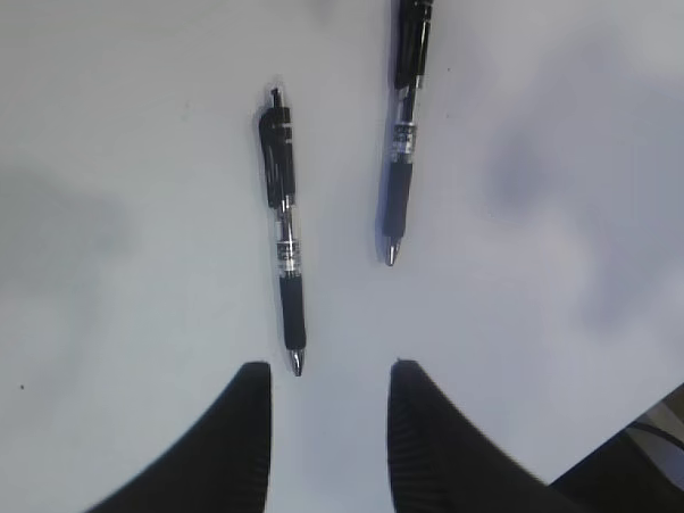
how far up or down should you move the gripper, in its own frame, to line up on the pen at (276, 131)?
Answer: Move the gripper 3.0 cm up.
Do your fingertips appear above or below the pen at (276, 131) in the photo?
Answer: In the photo, the fingertips are below the pen at (276, 131).
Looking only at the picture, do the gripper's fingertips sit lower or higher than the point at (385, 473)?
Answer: In the picture, the gripper's fingertips appear higher than the point at (385, 473).
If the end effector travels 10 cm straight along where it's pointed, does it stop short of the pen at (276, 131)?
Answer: yes
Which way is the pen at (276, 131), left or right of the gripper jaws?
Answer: Left for the pen at (276, 131).
